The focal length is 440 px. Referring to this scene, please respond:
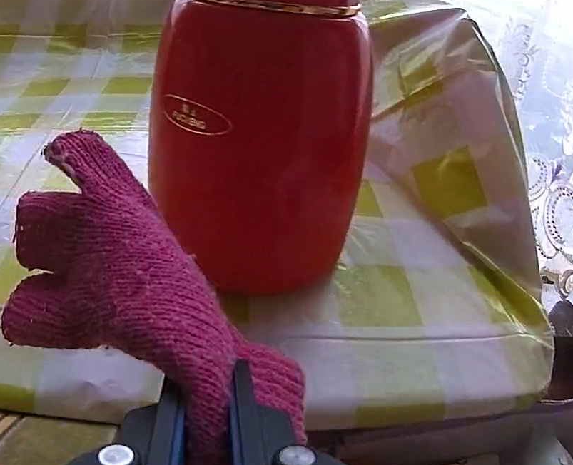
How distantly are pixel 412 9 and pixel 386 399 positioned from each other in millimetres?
386

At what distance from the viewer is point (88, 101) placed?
45.3 centimetres

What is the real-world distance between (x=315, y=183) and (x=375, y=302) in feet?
0.32

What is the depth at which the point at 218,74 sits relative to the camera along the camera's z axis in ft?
0.62

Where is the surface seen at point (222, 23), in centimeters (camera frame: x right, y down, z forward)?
(-2.5, -9.5, 18.1)

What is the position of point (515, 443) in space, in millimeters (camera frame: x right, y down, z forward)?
(201, 170, 302)

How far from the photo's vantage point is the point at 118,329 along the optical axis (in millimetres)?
105

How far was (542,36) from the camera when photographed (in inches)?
25.15

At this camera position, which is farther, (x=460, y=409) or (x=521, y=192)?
(x=521, y=192)

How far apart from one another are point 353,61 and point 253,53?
50 mm

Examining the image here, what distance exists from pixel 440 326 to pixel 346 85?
0.16 m

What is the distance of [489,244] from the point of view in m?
0.32

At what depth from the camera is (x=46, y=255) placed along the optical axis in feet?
0.42

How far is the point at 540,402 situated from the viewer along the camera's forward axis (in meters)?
0.26

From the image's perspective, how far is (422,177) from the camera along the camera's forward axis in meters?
0.37

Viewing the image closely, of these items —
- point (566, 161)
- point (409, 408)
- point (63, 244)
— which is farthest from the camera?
point (566, 161)

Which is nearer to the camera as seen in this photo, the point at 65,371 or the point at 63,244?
the point at 63,244

